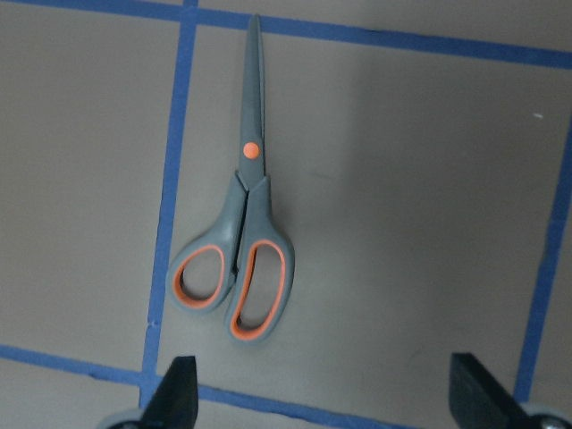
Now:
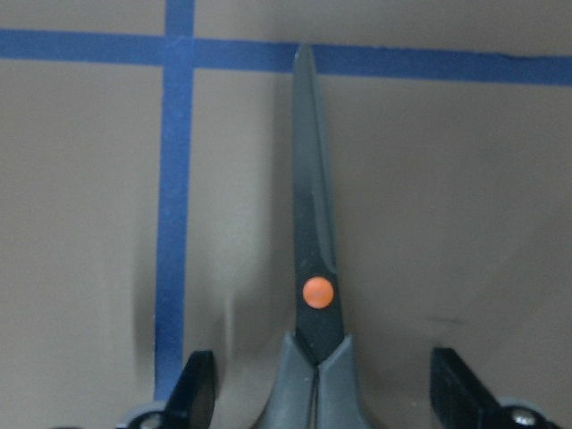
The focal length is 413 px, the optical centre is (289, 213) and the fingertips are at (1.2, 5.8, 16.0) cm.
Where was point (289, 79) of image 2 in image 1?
[246, 33]
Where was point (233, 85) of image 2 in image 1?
[217, 35]
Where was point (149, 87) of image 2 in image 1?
[172, 32]
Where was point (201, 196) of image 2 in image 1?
[195, 95]
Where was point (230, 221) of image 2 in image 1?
[209, 110]
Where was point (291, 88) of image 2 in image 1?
[246, 37]
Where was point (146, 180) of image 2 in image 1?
[165, 83]
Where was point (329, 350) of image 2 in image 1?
[254, 181]
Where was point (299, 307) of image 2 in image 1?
[241, 158]
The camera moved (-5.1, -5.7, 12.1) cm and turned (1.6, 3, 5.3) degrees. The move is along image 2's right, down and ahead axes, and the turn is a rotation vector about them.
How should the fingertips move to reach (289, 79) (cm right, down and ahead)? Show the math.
In image 1: (246, 33)
Lens distortion: small
Without the rotation = (246, 33) rotated by (-1.6, -3, -5.3) degrees = (209, 51)
Parallax in x = 209 − 289 = -80 px
Pixels from centre = 209 − 289 = -80 px
Depth = (focal length × move right − pixels from centre × move ahead) / parallax = (413 × (-5.1) − (-80) × 12.1) / (-80) = (-2106.3 − (-968)) / (-80) = -1138.3 / (-80) = 14.2 cm
Right of the camera = (x − centre x) × depth / focal length = (289 − 289) × 14.2 / 413 = 0.0 cm
Down from the camera = (y − centre y) × depth / focal length = (79 − 213) × 14.2 / 413 = -4.6 cm
From the fingertips = (right, down, depth) − fingertips = (0.0, -4.6, 14.2) − (1.2, 5.8, 16.0) = (-1.2, -10.4, -1.8) cm
Is that point where the fingertips would close? no
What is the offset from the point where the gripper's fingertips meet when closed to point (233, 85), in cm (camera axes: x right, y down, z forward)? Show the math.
In image 1: (217, 35)
Lens distortion: small
Without the rotation = (217, 35) rotated by (-1.6, -3, -5.3) degrees = (180, 55)
Parallax in x = 180 − 233 = -53 px
Pixels from centre = 180 − 289 = -109 px
Depth = (focal length × move right − pixels from centre × move ahead) / parallax = (413 × (-5.1) − (-109) × 12.1) / (-53) = (-2106.3 − (-1318.9)) / (-53) = -787.4 / (-53) = 14.9 cm
Right of the camera = (x − centre x) × depth / focal length = (233 − 289) × 14.9 / 413 = -2.0 cm
Down from the camera = (y − centre y) × depth / focal length = (85 − 213) × 14.9 / 413 = -4.6 cm
From the fingertips = (right, down, depth) − fingertips = (-2.0, -4.6, 14.9) − (1.2, 5.8, 16.0) = (-3.2, -10.4, -1.1) cm
Is that point where the fingertips would close? no
